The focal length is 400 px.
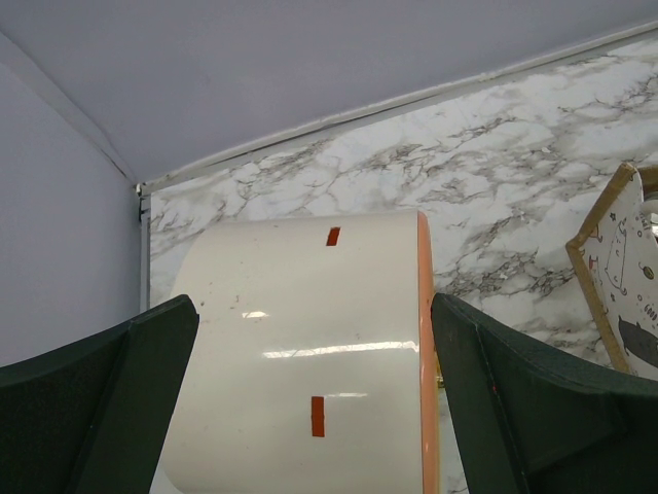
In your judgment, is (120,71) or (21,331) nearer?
(21,331)

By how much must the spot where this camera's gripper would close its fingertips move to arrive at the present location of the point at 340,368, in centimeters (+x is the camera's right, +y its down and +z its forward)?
(1.2, 4.5, 6.9)

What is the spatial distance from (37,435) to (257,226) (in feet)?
0.780

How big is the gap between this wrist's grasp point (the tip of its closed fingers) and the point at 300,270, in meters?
0.106

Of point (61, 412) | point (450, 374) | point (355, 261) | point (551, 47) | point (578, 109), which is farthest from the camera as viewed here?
point (551, 47)

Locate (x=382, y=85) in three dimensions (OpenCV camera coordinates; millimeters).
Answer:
(79, -263, 635)

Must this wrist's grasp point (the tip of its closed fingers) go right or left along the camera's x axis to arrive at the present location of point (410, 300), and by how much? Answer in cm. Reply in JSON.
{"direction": "right", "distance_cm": 5.1}

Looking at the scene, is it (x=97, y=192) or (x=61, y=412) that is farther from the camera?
(x=97, y=192)

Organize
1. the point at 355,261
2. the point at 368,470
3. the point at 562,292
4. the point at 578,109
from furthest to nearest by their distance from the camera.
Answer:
the point at 578,109
the point at 562,292
the point at 355,261
the point at 368,470

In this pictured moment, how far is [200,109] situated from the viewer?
1.969 feet

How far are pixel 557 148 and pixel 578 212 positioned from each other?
105mm

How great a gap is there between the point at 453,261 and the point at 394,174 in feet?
0.528

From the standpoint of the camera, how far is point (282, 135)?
0.662 meters

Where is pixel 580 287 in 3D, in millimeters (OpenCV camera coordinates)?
(285, 41, 460)

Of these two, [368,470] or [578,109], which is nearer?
[368,470]

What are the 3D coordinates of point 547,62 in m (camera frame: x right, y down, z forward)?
(0.339, -0.300, 0.630)

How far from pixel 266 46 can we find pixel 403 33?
19.4cm

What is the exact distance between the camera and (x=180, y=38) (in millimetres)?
506

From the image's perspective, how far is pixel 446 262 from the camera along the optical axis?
0.507 meters

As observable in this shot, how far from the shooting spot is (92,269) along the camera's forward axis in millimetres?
521

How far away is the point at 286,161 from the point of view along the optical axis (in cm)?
63.9

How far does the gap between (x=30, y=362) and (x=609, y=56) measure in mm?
790

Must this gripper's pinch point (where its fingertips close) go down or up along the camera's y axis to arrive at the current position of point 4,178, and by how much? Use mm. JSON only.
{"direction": "up", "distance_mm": 96}

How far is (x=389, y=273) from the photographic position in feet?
0.781

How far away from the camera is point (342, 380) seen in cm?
21.7

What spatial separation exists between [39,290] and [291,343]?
35.2 cm

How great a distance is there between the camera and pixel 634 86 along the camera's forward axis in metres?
0.576
